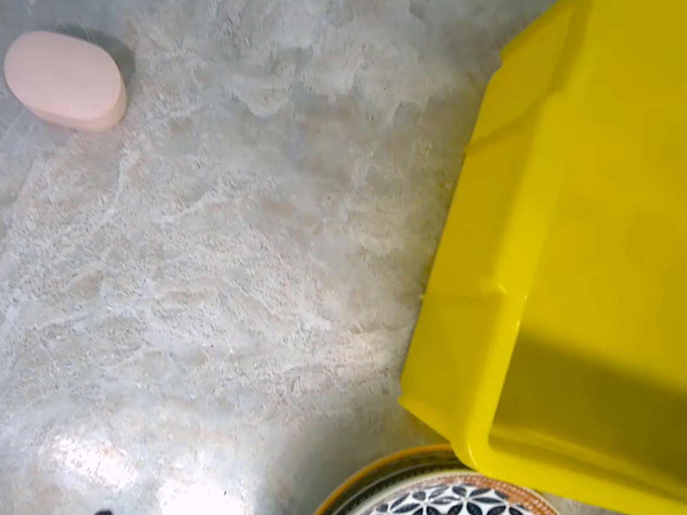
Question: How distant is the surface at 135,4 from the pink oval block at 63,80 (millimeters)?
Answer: 70 millimeters

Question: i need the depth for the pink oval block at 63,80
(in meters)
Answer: 0.201 meters

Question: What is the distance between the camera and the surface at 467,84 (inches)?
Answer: 12.2 inches

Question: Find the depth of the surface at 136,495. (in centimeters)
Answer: 22.1 centimeters

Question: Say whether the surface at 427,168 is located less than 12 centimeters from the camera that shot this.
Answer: no

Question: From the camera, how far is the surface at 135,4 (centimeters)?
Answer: 23.9 centimeters

